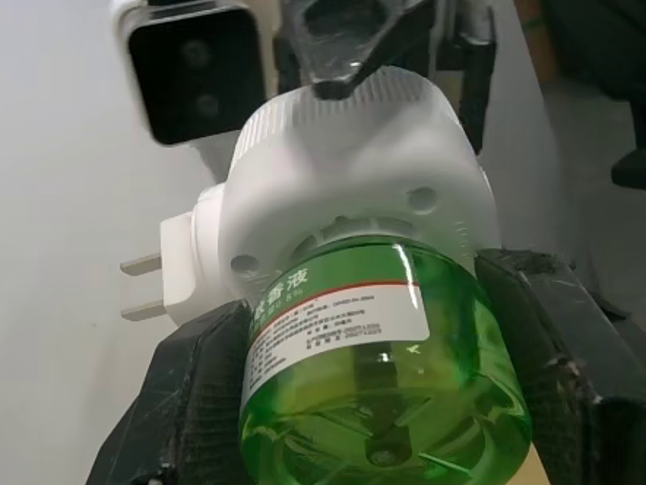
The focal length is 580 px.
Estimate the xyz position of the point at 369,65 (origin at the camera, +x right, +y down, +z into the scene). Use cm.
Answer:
(0.7, -2.6, 8.4)

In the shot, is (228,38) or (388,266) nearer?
(388,266)

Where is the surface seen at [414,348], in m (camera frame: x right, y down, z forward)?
(0.012, 0.014, 0.077)

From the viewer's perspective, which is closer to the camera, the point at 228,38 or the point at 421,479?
the point at 421,479

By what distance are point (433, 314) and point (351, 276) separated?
0.045 feet

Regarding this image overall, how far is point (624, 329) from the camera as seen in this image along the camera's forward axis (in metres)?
0.072

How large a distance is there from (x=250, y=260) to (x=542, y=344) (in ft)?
0.182

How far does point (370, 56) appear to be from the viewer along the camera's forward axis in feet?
0.278

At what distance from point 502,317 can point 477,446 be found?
0.020 m

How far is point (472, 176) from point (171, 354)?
0.187 feet

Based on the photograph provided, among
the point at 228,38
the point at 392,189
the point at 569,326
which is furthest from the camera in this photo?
the point at 228,38

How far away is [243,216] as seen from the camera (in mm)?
100

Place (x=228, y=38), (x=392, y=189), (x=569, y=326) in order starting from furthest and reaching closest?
(x=228, y=38) > (x=392, y=189) > (x=569, y=326)

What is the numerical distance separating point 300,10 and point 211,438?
67 mm

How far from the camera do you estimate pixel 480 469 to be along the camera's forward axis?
8.4 cm

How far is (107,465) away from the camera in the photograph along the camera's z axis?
0.065 m

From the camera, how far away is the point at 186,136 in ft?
0.601

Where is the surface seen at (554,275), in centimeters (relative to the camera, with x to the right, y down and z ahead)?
(3.3, 0.5, 8.3)

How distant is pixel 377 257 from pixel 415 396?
0.079 ft

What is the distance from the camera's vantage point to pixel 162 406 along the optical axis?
71 mm

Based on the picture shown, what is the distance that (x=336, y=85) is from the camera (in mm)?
81

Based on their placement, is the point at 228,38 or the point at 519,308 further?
the point at 228,38

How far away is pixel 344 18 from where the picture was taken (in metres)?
0.091
